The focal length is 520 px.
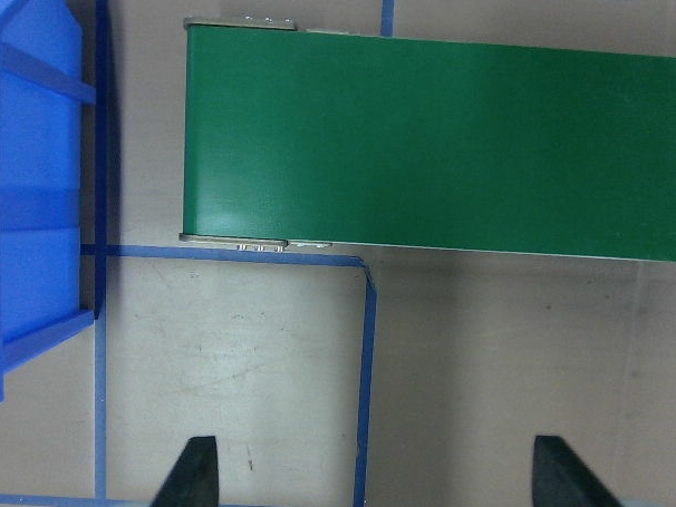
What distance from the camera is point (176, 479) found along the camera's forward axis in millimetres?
120

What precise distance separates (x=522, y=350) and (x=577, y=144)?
19.1 centimetres

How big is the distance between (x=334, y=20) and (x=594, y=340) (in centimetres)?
36.6

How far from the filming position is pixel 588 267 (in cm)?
46.1

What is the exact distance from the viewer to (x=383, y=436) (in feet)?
1.565

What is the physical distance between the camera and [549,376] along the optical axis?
1.550 ft

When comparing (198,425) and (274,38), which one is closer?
(274,38)

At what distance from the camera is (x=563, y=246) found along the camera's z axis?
39.0 centimetres

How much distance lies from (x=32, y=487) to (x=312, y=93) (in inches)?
17.39

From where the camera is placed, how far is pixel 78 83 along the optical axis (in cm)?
41.1

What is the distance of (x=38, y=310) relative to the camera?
15.35 inches

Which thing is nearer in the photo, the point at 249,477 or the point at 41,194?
the point at 41,194

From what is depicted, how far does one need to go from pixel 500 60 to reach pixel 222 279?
0.288 meters

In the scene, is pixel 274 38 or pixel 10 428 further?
pixel 10 428

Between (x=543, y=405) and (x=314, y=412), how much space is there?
0.213 metres

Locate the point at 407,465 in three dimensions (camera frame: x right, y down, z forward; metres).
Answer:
(0.065, 0.198, 0.480)

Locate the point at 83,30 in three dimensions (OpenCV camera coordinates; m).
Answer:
(-0.216, -0.189, 0.439)

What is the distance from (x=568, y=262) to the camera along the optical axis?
460mm

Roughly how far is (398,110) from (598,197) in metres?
0.164

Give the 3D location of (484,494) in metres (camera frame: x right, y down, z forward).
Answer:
(0.139, 0.228, 0.484)

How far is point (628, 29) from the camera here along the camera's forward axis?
440 mm
